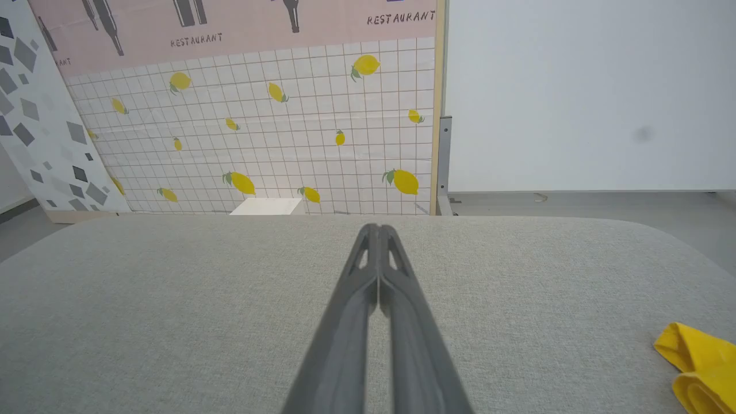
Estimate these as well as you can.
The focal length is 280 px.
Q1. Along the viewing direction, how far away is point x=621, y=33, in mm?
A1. I'd estimate 825mm.

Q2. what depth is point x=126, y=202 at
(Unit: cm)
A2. I'd estimate 120.0cm.

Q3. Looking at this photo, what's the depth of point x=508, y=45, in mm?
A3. 889mm.

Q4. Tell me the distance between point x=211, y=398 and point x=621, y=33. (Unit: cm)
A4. They're about 128.0cm apart.

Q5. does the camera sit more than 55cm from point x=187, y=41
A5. Yes.

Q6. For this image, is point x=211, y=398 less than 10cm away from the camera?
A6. No.

